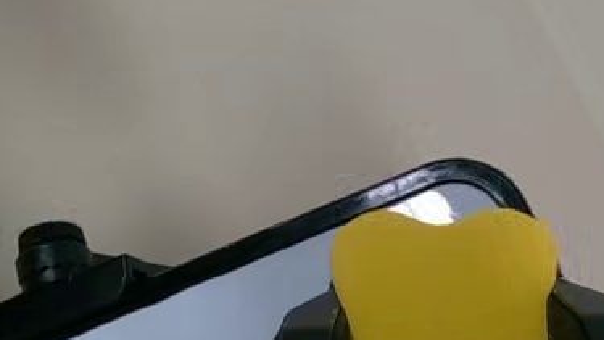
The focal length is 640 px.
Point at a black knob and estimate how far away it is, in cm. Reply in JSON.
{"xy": [55, 252], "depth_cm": 12.5}
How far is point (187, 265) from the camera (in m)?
0.124
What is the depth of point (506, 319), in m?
0.087
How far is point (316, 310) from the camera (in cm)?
8.8
